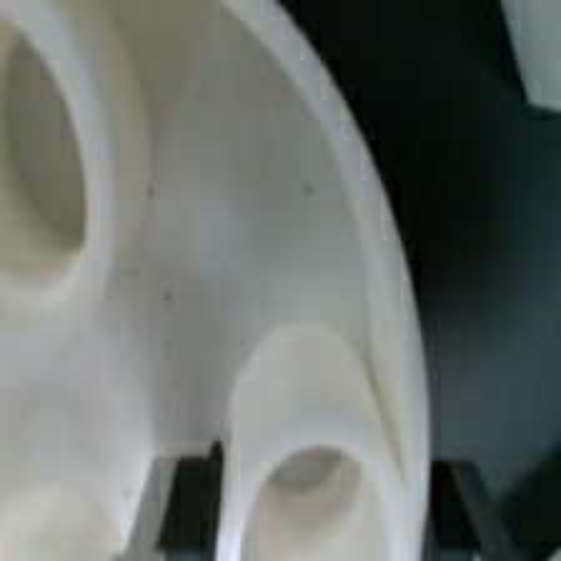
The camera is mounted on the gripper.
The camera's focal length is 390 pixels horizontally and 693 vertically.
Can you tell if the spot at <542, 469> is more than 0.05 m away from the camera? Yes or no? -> yes
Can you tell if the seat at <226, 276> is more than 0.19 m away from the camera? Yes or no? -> no
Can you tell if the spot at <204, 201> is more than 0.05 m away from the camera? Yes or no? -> yes
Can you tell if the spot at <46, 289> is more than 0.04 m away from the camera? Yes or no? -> yes
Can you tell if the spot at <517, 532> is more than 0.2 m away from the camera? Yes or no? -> no
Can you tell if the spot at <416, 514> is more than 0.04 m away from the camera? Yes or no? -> yes
